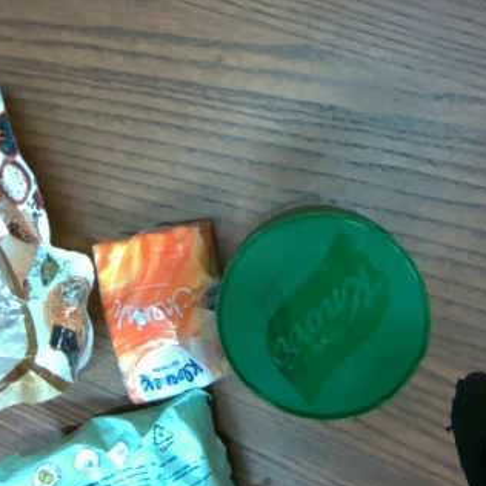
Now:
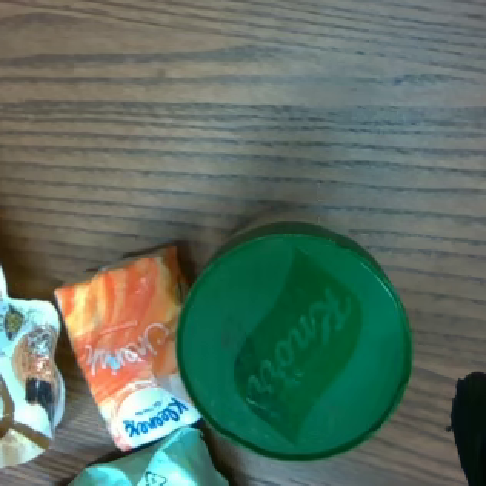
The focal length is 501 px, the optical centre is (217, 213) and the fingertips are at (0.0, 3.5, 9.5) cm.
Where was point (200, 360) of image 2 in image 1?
[236, 318]
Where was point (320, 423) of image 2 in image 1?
[337, 387]
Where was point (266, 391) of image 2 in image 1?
[292, 353]
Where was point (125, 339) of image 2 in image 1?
[155, 297]
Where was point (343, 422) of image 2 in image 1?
[359, 388]
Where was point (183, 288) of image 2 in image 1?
[213, 260]
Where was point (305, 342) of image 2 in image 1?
[334, 312]
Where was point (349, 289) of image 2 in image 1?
[381, 270]
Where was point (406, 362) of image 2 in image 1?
[424, 339]
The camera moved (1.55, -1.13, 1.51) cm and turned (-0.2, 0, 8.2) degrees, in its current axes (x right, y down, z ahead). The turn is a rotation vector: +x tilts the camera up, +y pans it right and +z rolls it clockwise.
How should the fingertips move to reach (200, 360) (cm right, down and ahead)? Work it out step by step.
Same point in image 1: (236, 318)
Lens distortion: small
With the camera's turn undone = (236, 318) rotated by (0.2, 0, -8.2) degrees = (251, 312)
Parallax in x = 251 - 200 = 51 px
Pixels from centre = 251 - 217 = 34 px
Depth = (focal length * move right - pixels from centre * move ahead) / parallax = (501 * 1.55 - 34 * 1.51) / 51 = (776.55 - 51.34) / 51 = 725.21 / 51 = 14.2 cm
Right of the camera = (x - centre x) * depth / focal length = (200 - 217) * 14.2 / 501 = -0.5 cm
Down from the camera = (y - centre y) * depth / focal length = (360 - 213) * 14.2 / 501 = 4.2 cm
From the fingertips = (right, down, depth) - fingertips = (-0.5, 4.2, 14.2) - (0.0, 3.5, 9.5) = (-0.5, 0.7, 4.7) cm
Is that point where the fingertips would close? no
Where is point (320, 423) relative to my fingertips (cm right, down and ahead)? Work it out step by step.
Same point in image 1: (337, 387)
Lens distortion: small
With the camera's turn undone = (337, 387) rotated by (0.2, 0, -8.2) degrees = (360, 366)
Parallax in y = 366 - 423 = -57 px
Pixels from centre = 366 - 213 = 153 px
Depth = (focal length * move down - pixels from centre * move ahead) / parallax = (501 * (-1.13) - 153 * 1.51) / (-57) = (-566.13 - 231.03) / (-57) = -797.16 / (-57) = 14.0 cm
Right of the camera = (x - centre x) * depth / focal length = (320 - 217) * 14.0 / 501 = 2.9 cm
Down from the camera = (y - centre y) * depth / focal length = (423 - 213) * 14.0 / 501 = 5.9 cm
From the fingertips = (right, down, depth) - fingertips = (2.9, 5.9, 14.0) - (0.0, 3.5, 9.5) = (2.9, 2.4, 4.5) cm
Is that point where the fingertips would close? no
